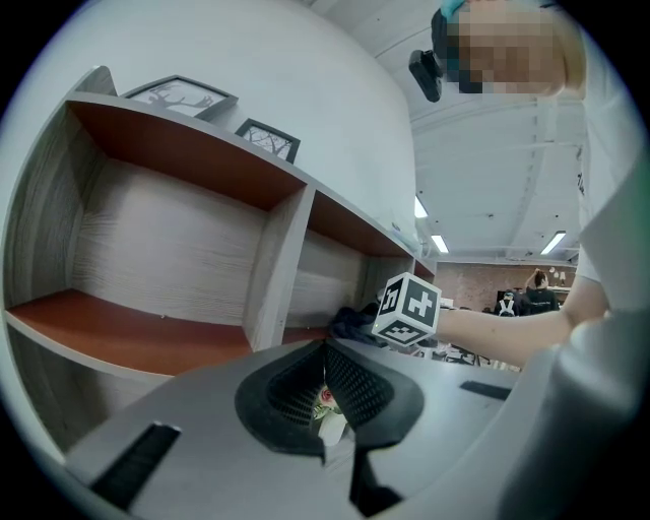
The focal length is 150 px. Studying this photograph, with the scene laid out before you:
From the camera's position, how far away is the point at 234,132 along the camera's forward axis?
0.20m

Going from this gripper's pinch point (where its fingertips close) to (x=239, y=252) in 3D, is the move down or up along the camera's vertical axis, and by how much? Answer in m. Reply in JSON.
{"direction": "up", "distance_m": 0.066}

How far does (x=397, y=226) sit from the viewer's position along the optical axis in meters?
0.29

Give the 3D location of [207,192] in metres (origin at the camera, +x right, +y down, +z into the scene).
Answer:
(-0.182, -0.105, 0.191)

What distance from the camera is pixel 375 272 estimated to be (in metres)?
0.42

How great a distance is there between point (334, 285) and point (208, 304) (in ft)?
0.85

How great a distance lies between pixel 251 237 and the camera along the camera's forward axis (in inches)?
9.46

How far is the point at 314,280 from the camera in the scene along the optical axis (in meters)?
0.33

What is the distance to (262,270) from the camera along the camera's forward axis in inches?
7.84

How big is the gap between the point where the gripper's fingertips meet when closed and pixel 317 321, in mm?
239

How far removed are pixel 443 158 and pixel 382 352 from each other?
240.1 cm

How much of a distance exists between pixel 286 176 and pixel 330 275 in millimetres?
248

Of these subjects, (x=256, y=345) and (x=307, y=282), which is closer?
(x=256, y=345)

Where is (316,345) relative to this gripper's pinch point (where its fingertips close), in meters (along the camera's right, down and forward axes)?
(-0.014, 0.007, -0.011)

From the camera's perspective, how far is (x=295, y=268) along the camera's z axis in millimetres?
151

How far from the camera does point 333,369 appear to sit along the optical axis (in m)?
0.09

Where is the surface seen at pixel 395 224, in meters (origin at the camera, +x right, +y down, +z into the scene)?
(0.141, -0.071, 0.287)

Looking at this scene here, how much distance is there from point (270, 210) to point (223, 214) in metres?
0.08

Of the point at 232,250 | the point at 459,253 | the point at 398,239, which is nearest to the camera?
the point at 232,250

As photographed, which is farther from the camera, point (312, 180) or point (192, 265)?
point (192, 265)

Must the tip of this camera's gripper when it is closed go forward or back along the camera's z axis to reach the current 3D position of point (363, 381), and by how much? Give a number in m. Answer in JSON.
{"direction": "back", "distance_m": 0.044}

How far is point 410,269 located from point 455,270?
186.63 inches

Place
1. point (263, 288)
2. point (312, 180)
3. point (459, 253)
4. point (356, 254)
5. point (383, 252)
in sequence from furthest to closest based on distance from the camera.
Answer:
point (459, 253) > point (356, 254) > point (383, 252) > point (263, 288) > point (312, 180)

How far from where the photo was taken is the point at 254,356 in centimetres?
7.7

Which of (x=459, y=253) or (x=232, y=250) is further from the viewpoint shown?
(x=459, y=253)

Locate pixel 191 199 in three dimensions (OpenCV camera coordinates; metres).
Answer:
(-0.201, -0.092, 0.177)

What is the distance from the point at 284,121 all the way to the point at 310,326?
460 millimetres
